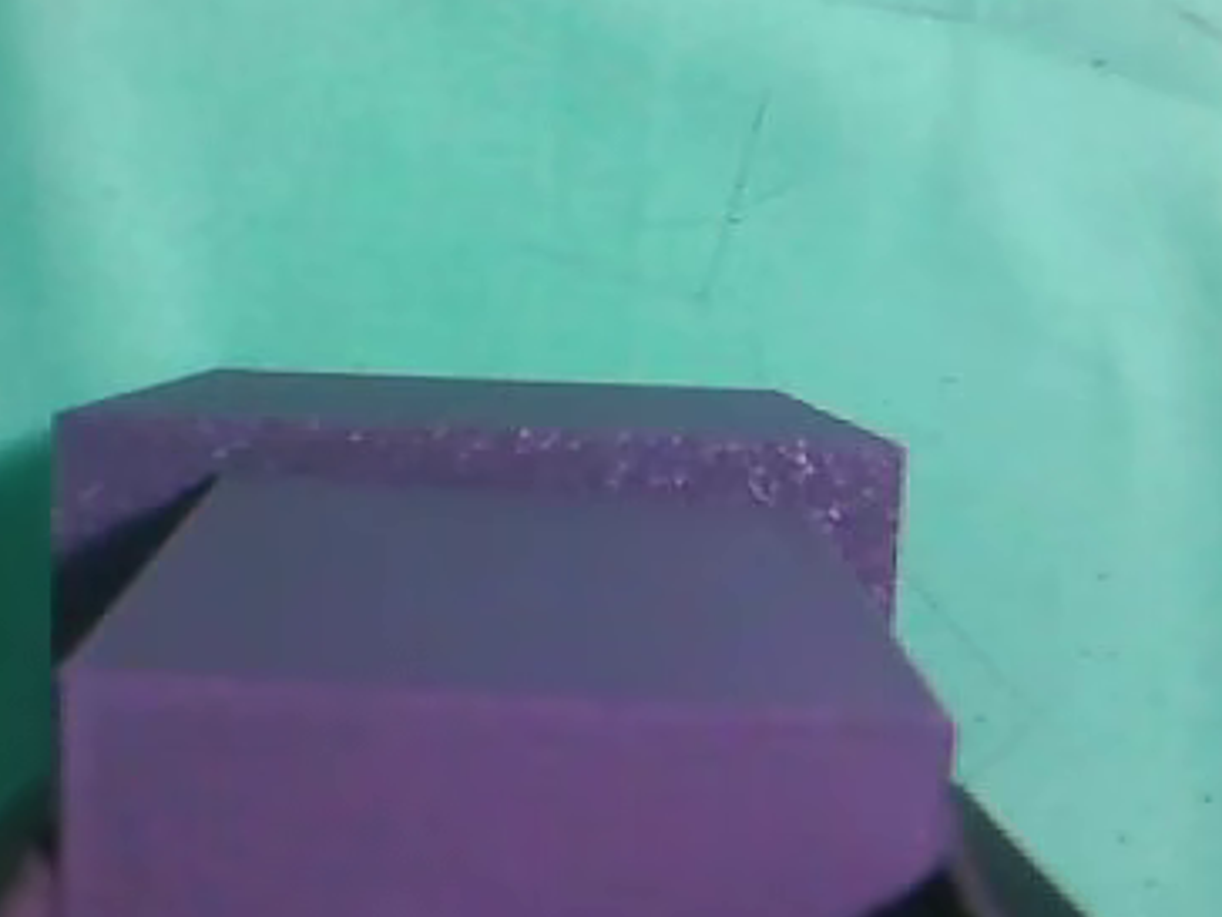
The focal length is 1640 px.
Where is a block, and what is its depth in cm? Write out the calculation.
Pixel: (475, 801)
Edges: (65, 893), (908, 893)
Size in the image = 908 - 65 = 843 px
True size ≈ 5.0 cm
Distance = focal length × true size / size in the image = 1640 × 5.0 / 843 = 9.7 cm
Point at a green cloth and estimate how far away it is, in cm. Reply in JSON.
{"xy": [1042, 85], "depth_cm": 22.8}
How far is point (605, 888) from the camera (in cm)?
9.5
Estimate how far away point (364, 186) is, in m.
0.231
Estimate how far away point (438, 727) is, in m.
0.094
